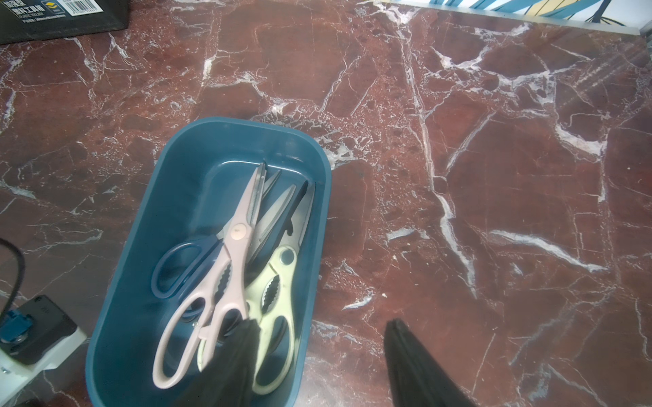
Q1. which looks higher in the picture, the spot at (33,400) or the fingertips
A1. In the picture, the fingertips appear higher than the spot at (33,400).

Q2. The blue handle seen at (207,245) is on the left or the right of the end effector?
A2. Should be left.

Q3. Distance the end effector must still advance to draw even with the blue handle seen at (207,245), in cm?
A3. 12.8 cm ahead.

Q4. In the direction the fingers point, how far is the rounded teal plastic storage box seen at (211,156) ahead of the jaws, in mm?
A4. About 197 mm.

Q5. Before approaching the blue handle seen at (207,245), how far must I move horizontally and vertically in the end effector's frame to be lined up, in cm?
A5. Aligning the claw with the blue handle seen at (207,245) in the tool frame takes 11.8 cm to the left and 5.5 cm down.

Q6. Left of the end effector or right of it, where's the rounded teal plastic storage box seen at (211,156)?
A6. The rounded teal plastic storage box seen at (211,156)? left.

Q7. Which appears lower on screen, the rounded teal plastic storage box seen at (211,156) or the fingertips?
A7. In the frame, the fingertips appear lower than the rounded teal plastic storage box seen at (211,156).

